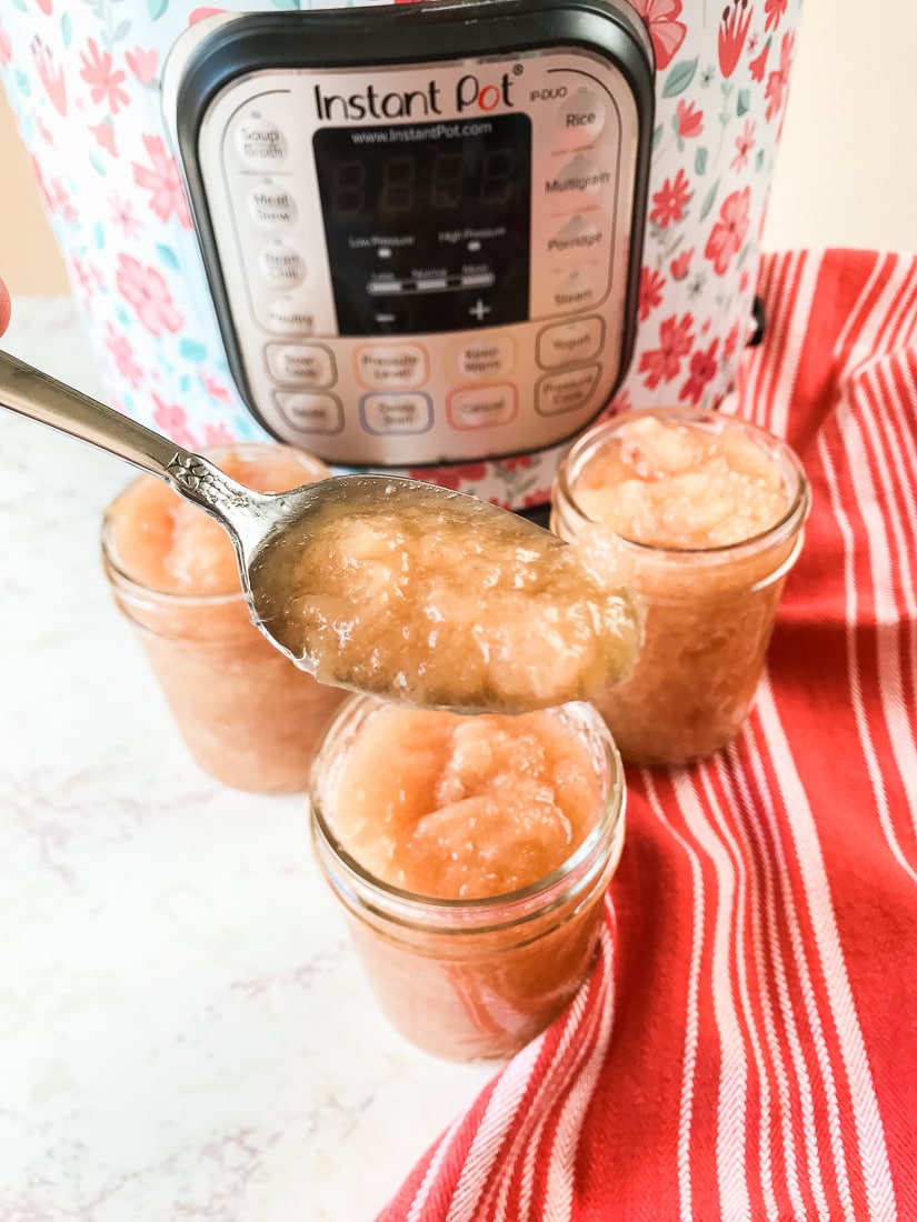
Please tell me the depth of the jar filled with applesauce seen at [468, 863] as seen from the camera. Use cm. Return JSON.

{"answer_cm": 40.1}

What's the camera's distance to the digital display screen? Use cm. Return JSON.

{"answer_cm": 42.5}

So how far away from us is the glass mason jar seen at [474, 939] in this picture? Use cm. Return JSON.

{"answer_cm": 39.0}

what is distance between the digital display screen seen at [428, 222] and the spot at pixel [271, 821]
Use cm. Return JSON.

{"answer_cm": 19.1}

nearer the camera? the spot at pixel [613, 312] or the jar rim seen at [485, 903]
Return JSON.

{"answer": "jar rim seen at [485, 903]"}

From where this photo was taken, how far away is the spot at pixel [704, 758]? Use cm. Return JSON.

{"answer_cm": 50.2}

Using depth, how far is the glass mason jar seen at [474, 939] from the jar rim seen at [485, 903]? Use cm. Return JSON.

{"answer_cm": 1.4}

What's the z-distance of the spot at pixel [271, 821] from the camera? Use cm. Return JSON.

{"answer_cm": 49.3}

